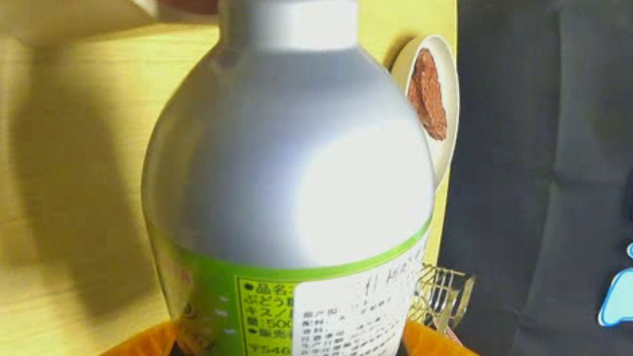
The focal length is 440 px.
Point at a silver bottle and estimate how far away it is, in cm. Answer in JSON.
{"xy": [287, 175], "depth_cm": 7.2}
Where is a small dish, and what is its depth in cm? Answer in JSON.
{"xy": [430, 42], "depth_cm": 48.6}
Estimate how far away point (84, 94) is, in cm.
21.5
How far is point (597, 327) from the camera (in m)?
0.61
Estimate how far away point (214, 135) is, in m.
0.08
